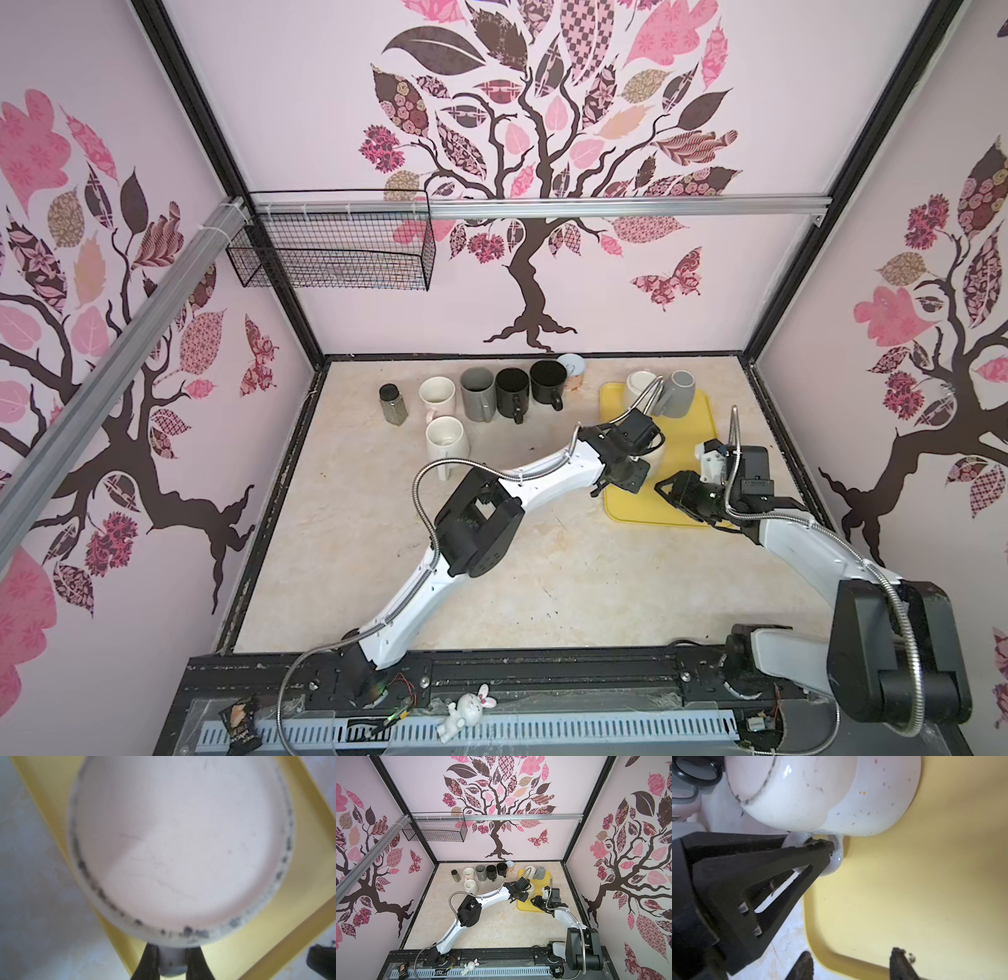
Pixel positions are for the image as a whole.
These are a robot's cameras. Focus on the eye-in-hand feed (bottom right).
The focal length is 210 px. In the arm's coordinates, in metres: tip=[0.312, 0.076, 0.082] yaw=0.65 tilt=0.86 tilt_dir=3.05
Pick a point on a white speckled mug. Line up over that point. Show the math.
White speckled mug: at (819, 764)
Where the gripper would land: (909, 923)
Offset right in the image ≈ 0.000 m
Offset up in the image ≈ 0.081 m
Image right, in the arm's axes = (cos(yaw), sin(yaw)) = (cos(0.65), sin(0.65)) = (0.796, 0.605)
Image up, in the arm's axes = (-sin(yaw), cos(yaw)) = (-0.605, 0.796)
Move = offset right × image right + offset up × image up = 0.000 × (0.796, 0.605) + 0.081 × (-0.605, 0.796) = (-0.049, 0.064) m
Target = tip + move = (0.312, 0.076) + (-0.049, 0.064) = (0.263, 0.140) m
Distance to move = √((-0.049)² + 0.064²) = 0.081 m
Already lined up (within 0.02 m)? 0.081 ≥ 0.02, so no
